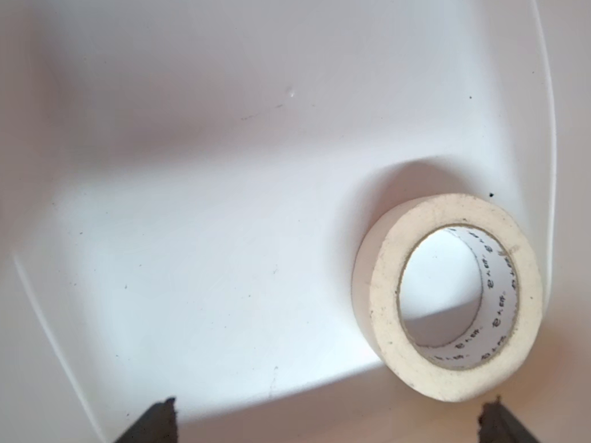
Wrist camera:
Please find the distance between the tape roll at 455,369 and the gripper's fingertips. I need it in cm. No need to be exact. Say it as you would aloud.
Answer:
sixteen centimetres
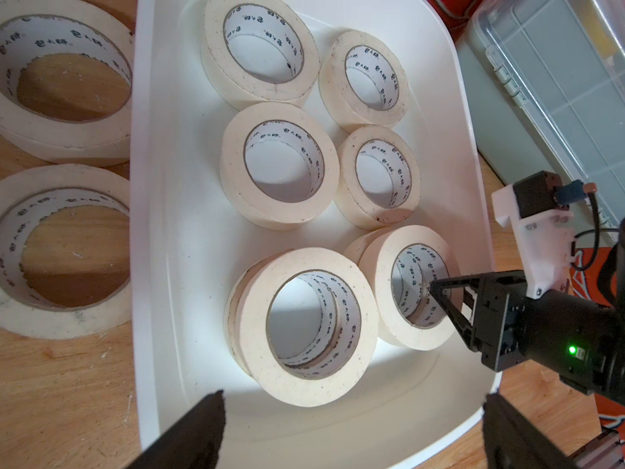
Please find the distance between the tape roll at 11,32 and the gripper's fingertips. I need it in cm. No need to be exact. Say it as you would aloud.
Answer:
thirty-three centimetres
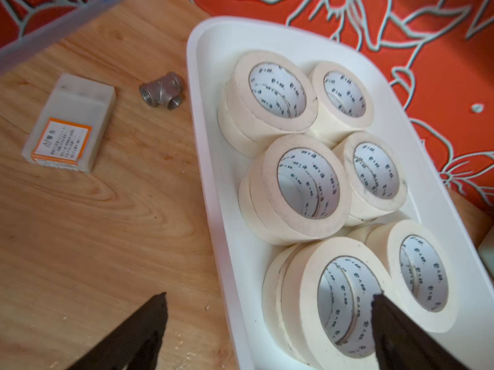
Please find the distance between the small labelled box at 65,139 and the gripper's fingertips. I need it in cm. No need to be exact. Say it as you would aloud.
Answer:
twenty-four centimetres
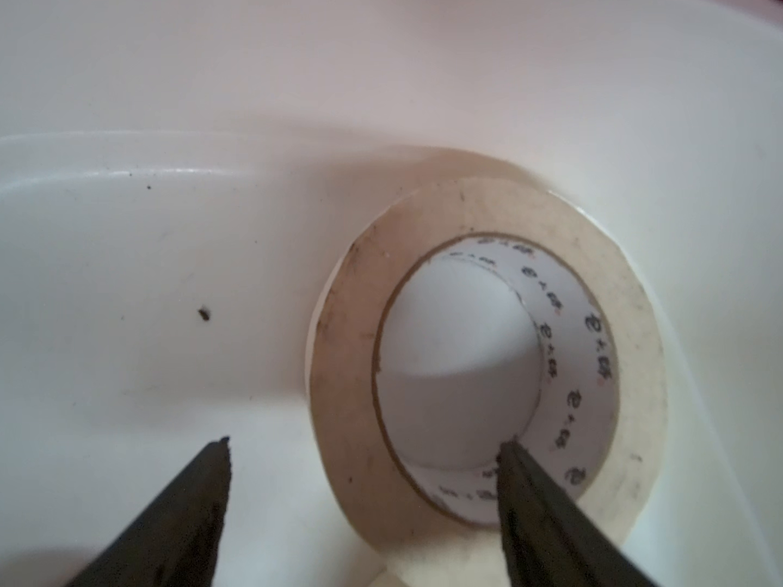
Please find the distance between the tape roll at 419,510 and the gripper's fingertips. I need it in cm. No need to be exact. Say it as you would aloud.
Answer:
two centimetres
